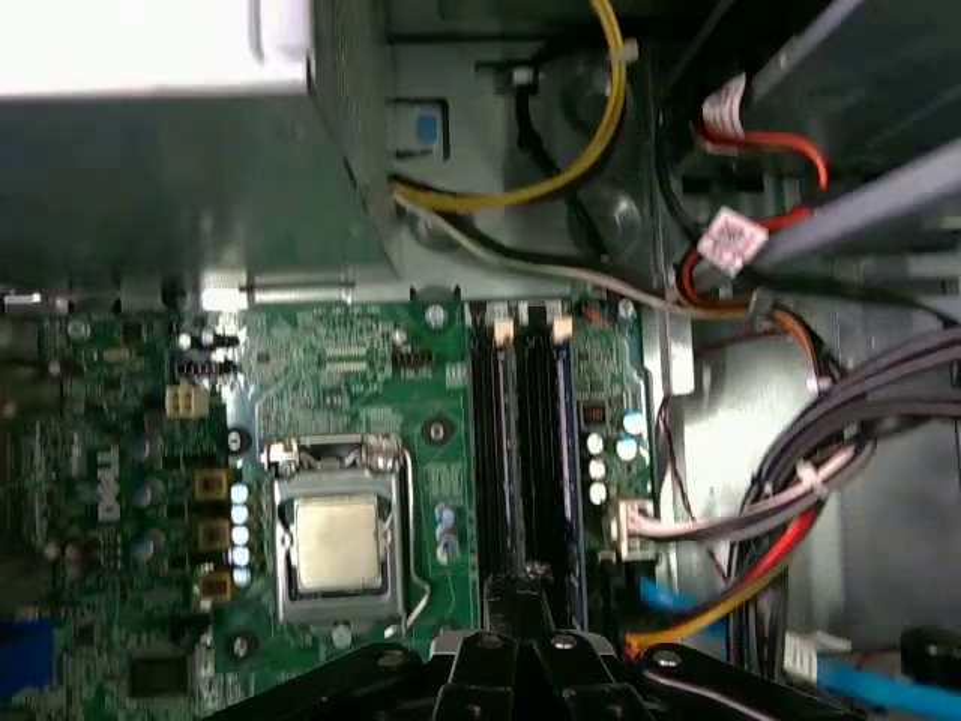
Question: How long is the CPU socket at 338,518 in actual size? Answer in millimeters. Digits only.
Answer: 67

Question: Can the hand, opened 90mm, get around the CPU socket at 338,518?
Answer: Yes.

Question: Could you tell me how far apart the green motherboard at 248,491 and the CPU socket at 338,518 really are? Answer in millimeters. Digits only.
Answer: 34

